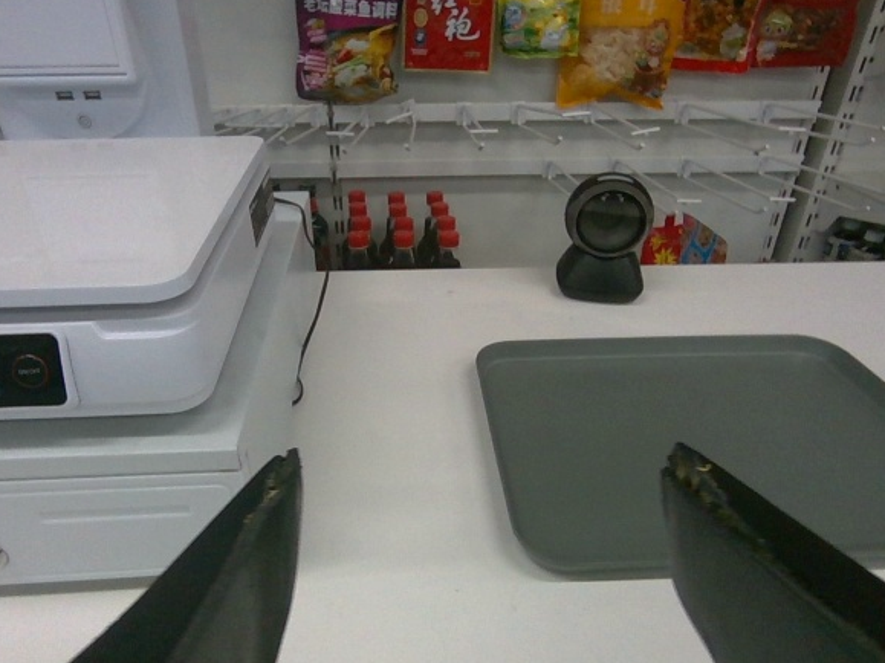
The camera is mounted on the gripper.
Sanity check: how long is the scanner near (x=606, y=236) really?
about 0.137 meters
With the gripper opened to 0.053 meters, will the scanner near (x=606, y=236) fit between the fingers? True or false?
false
